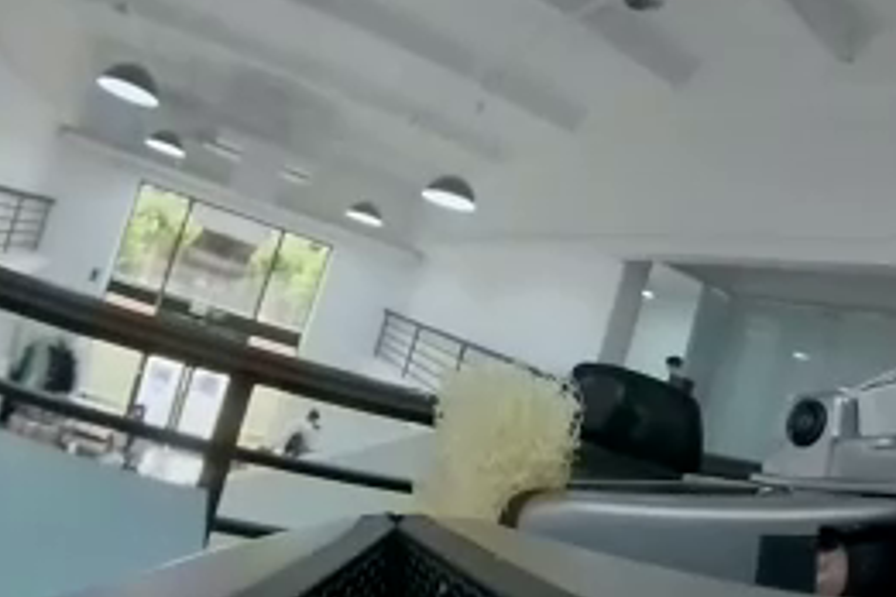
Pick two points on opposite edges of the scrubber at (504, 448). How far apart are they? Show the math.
Real span ≈ 3.9 cm
Endpoints: (432, 430), (572, 465)
Span in pixels = √((572 - 432)² + (465 - 430)²) = 144 px
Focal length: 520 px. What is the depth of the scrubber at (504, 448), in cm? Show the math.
Depth = focal length · real span / span in pixels = 520 · 3.9 / 144 = 14.1 cm
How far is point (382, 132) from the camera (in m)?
6.542
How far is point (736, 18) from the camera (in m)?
3.015
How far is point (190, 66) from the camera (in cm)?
614.5
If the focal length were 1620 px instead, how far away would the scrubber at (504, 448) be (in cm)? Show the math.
Depth = focal length · real span / span in pixels = 1620 · 3.9 / 144 = 43.9 cm
